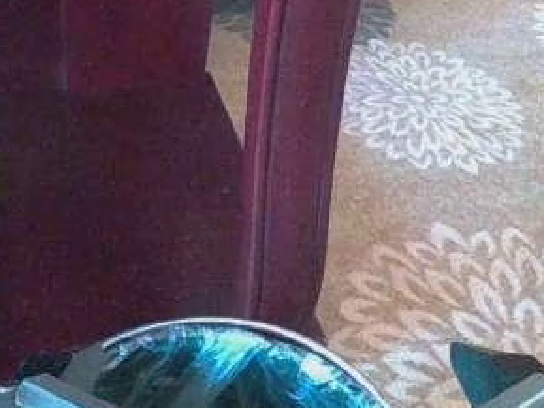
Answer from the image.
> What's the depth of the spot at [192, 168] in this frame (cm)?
Around 82.7 centimetres.
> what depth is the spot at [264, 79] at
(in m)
I'd say 0.532 metres.
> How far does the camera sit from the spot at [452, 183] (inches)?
38.9 inches, roughly.
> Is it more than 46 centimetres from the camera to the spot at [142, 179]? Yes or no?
yes
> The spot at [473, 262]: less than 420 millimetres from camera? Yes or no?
no
